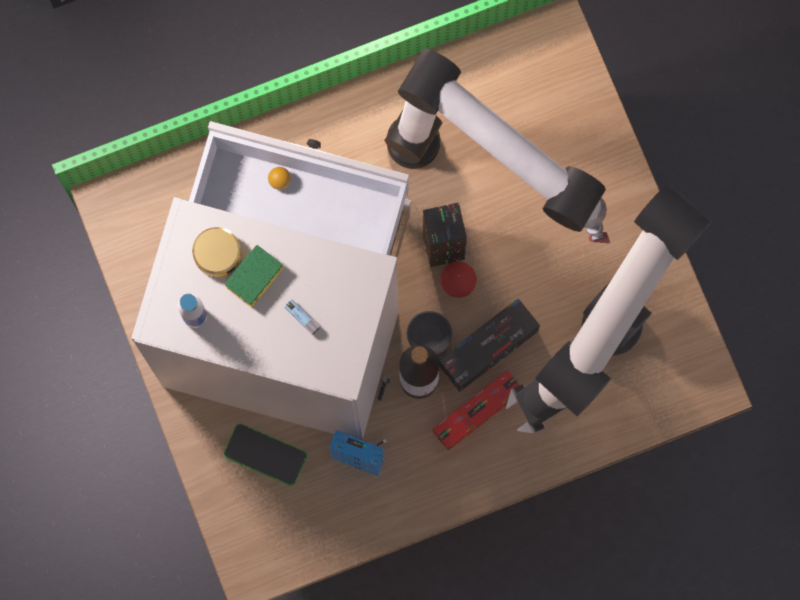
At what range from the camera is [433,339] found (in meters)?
4.903

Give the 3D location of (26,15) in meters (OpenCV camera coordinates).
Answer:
(-0.892, -0.679, 5.913)

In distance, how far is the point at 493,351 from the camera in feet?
15.841

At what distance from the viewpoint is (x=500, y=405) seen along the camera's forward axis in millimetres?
4841

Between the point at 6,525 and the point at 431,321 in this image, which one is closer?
the point at 431,321

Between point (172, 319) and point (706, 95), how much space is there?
6.362 feet

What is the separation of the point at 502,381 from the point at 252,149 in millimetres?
729

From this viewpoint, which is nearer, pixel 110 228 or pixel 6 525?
pixel 110 228

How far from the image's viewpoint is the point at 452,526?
15.873 feet

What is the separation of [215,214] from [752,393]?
178.5 centimetres

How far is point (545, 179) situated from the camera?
4.452 meters

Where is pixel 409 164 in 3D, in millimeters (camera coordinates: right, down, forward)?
(19, -270, 4941)

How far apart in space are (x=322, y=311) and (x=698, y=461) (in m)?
1.599

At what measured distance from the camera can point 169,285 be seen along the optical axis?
4390 mm

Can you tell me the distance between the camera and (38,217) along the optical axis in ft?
19.094

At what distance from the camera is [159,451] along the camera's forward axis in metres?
5.714

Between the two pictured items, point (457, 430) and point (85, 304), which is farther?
point (85, 304)
